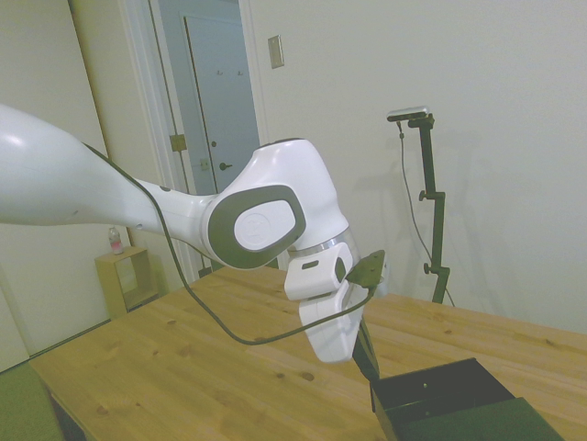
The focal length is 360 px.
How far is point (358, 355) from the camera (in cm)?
48.1
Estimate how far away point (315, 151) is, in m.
0.43
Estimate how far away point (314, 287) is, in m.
0.39
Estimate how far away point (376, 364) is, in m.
0.49
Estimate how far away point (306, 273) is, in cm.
41.1
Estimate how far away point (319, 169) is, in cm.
42.5
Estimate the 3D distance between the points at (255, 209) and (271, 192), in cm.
2.7
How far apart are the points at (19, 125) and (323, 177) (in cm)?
29.5
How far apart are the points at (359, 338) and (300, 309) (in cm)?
11.5
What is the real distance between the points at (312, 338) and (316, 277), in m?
0.07
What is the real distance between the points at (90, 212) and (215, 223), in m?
0.14
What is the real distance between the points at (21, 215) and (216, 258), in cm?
17.8
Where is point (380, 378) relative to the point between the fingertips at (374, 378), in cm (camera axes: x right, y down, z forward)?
0.5, -0.5, -1.2
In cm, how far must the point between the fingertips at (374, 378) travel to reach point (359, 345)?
6.9
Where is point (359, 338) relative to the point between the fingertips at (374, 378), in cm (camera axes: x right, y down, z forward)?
-2.7, -6.8, -3.5
